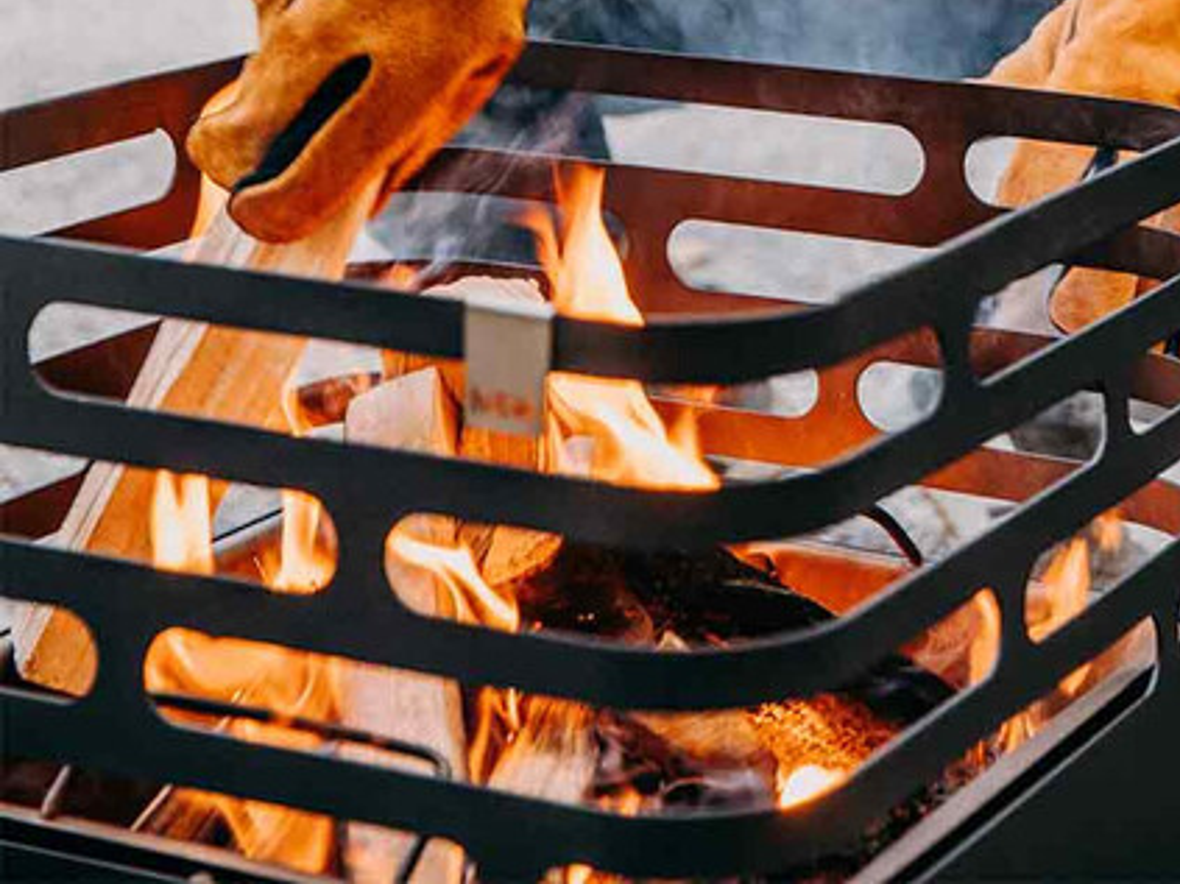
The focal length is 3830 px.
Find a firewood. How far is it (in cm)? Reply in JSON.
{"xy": [199, 394], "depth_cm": 181.7}
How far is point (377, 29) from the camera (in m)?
1.78
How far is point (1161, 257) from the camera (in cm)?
188.0
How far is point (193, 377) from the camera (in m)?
1.81
